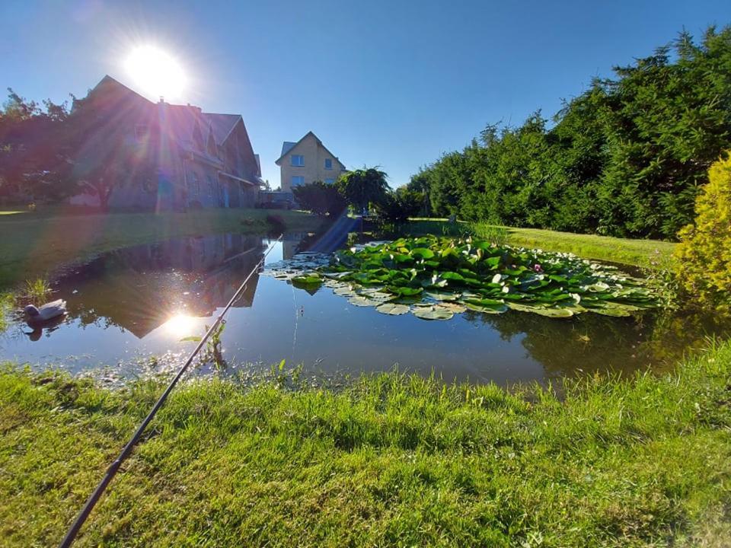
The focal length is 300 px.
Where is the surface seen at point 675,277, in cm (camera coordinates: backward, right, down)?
(-463, 472, 5)

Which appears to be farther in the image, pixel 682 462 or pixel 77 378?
pixel 77 378

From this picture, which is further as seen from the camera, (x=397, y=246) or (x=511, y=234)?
(x=511, y=234)

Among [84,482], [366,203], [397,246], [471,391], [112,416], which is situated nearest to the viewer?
[84,482]

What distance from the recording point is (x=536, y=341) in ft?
12.1

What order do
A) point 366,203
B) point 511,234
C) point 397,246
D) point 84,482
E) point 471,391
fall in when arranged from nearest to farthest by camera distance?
point 84,482 < point 471,391 < point 397,246 < point 511,234 < point 366,203

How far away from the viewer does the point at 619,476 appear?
1535 millimetres

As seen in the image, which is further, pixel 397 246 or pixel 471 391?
pixel 397 246

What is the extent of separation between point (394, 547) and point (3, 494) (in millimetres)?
1810

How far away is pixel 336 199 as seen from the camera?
19.3 metres

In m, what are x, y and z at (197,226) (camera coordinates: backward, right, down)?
(-13.76, -7.60, -2.15)

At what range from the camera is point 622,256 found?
7500 millimetres

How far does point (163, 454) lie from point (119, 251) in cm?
930

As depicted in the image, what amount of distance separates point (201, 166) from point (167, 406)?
21.1 metres

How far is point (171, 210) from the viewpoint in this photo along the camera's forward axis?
16.2m

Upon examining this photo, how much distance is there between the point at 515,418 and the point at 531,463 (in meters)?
0.44

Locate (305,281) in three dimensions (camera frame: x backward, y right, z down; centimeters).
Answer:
(-584, -115, 15)

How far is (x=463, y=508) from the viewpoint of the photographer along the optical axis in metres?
1.41

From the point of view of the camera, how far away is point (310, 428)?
1.95 meters

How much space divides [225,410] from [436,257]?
4711 mm

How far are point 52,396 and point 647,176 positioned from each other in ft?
40.4

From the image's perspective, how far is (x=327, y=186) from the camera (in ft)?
63.5

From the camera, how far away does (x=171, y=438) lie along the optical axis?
1.82 metres
